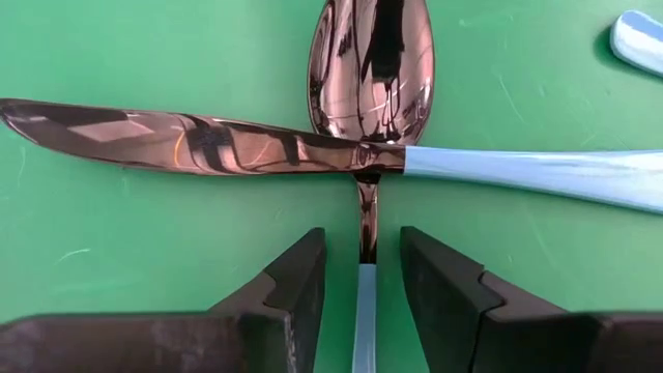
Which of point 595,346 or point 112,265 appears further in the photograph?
point 112,265

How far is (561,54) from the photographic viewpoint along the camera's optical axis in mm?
113

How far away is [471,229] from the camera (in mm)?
102

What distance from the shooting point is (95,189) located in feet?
0.34

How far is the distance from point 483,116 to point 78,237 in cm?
13.2

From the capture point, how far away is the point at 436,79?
111mm

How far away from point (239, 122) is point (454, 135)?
66mm

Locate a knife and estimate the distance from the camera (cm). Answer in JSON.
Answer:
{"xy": [208, 140], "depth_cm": 9.4}

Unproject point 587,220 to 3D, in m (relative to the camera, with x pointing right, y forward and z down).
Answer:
(0.079, 0.103, 0.009)

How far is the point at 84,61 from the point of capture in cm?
11.0

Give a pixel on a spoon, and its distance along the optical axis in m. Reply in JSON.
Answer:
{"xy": [372, 73], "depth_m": 0.096}

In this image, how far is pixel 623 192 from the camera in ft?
0.33

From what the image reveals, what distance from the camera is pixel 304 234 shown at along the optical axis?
102mm

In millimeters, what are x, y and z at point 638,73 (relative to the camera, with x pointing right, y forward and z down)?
(102, 112, -39)

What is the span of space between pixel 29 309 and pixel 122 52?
0.276 feet

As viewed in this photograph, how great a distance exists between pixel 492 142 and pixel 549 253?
0.125 feet

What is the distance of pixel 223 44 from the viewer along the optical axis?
0.367 feet

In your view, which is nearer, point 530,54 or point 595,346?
point 595,346
